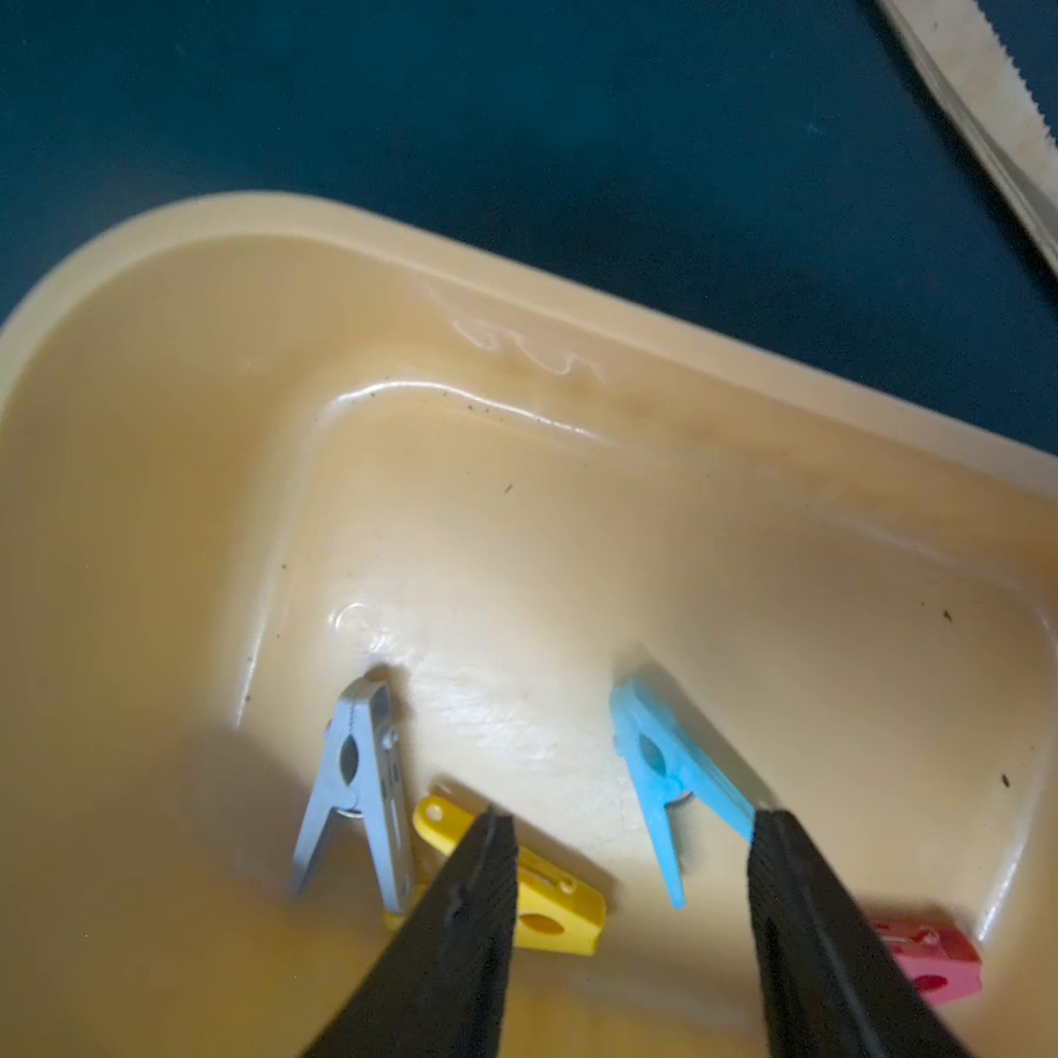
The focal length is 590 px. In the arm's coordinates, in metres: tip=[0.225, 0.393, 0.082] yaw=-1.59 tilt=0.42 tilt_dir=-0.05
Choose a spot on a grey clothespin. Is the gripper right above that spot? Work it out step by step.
Grey clothespin: pixel (357, 787)
Going straight down, the gripper lands at: (624, 712)
Error right in the picture ≈ -0.069 m
Error up in the picture ≈ -0.015 m
Picture right, in the arm's axes = (cos(yaw), sin(yaw)) = (cos(-1.59), sin(-1.59)) = (-0.019, -1.000)
Picture up, in the arm's axes = (-sin(yaw), cos(yaw)) = (1.000, -0.019)
Move = error right * picture right + error up * picture up = -0.069 * (-0.019, -1.000) + (-0.015) * (1.000, -0.019) = (-0.014, 0.069) m
Target = tip + move = (0.225, 0.393) + (-0.014, 0.069) = (0.211, 0.462) m
Distance to move = sqrt((-0.014)^2 + 0.069^2) = 0.070 m
Lined up (within 0.02 m)? 0.070 >= 0.02, so no
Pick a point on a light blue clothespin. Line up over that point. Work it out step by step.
Light blue clothespin: pixel (668, 765)
Going straight down, the gripper lands at: (624, 712)
Error right in the picture ≈ 0.011 m
Error up in the picture ≈ -0.012 m
Picture right, in the arm's axes = (cos(yaw), sin(yaw)) = (cos(-1.59), sin(-1.59)) = (-0.019, -1.000)
Picture up, in the arm's axes = (-sin(yaw), cos(yaw)) = (1.000, -0.019)
Move = error right * picture right + error up * picture up = 0.011 * (-0.019, -1.000) + (-0.012) * (1.000, -0.019) = (-0.012, -0.011) m
Target = tip + move = (0.225, 0.393) + (-0.012, -0.011) = (0.213, 0.382) m
Distance to move = sqrt((-0.012)^2 + (-0.011)^2) = 0.016 m
Lined up before the move (within 0.02 m)? 0.016 < 0.02, so yes
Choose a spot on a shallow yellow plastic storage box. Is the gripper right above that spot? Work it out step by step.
Shallow yellow plastic storage box: pixel (322, 450)
Going straight down, the gripper lands at: (624, 712)
Error right in the picture ≈ -0.081 m
Error up in the picture ≈ 0.065 m
Picture right, in the arm's axes = (cos(yaw), sin(yaw)) = (cos(-1.59), sin(-1.59)) = (-0.019, -1.000)
Picture up, in the arm's axes = (-sin(yaw), cos(yaw)) = (1.000, -0.019)
Move = error right * picture right + error up * picture up = -0.081 * (-0.019, -1.000) + 0.065 * (1.000, -0.019) = (0.067, 0.080) m
Target = tip + move = (0.225, 0.393) + (0.067, 0.080) = (0.292, 0.473) m
Distance to move = sqrt(0.067^2 + 0.080^2) = 0.104 m
Lined up (within 0.02 m)? 0.104 >= 0.02, so no
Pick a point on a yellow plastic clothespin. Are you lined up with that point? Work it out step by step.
Yellow plastic clothespin: pixel (562, 909)
Going straight down, the gripper lands at: (624, 712)
Error right in the picture ≈ -0.016 m
Error up in the picture ≈ -0.046 m
Picture right, in the arm's axes = (cos(yaw), sin(yaw)) = (cos(-1.59), sin(-1.59)) = (-0.019, -1.000)
Picture up, in the arm's axes = (-sin(yaw), cos(yaw)) = (1.000, -0.019)
Move = error right * picture right + error up * picture up = -0.016 * (-0.019, -1.000) + (-0.046) * (1.000, -0.019) = (-0.046, 0.017) m
Target = tip + move = (0.225, 0.393) + (-0.046, 0.017) = (0.179, 0.410) m
Distance to move = sqrt((-0.046)^2 + 0.017^2) = 0.049 m
Lined up (within 0.02 m)? 0.049 >= 0.02, so no
